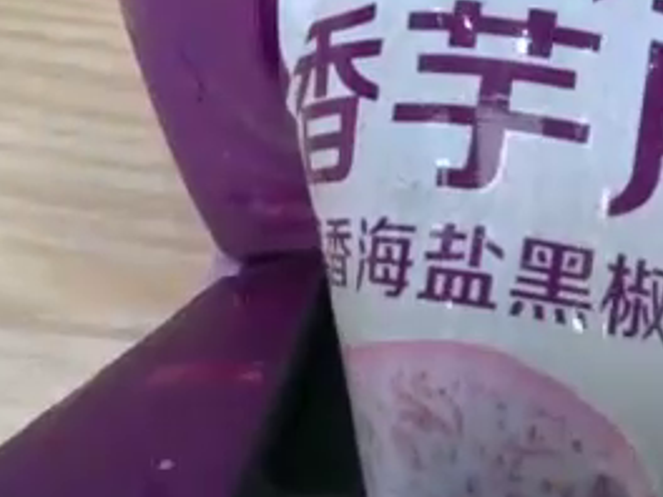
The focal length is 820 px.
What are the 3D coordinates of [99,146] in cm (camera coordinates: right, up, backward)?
(-5.0, 2.2, -18.6)

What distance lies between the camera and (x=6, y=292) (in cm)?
18.0

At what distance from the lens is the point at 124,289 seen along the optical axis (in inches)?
7.00

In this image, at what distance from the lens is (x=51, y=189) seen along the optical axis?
0.605ft

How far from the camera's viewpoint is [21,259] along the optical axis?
181 mm

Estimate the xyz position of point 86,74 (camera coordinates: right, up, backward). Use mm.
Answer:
(-53, 38, -190)

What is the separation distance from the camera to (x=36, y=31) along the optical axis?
194 millimetres

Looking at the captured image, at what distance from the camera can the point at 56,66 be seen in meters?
0.19

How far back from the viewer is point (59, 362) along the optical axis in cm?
17.5

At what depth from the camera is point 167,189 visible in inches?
7.17

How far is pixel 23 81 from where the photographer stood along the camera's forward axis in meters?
0.19
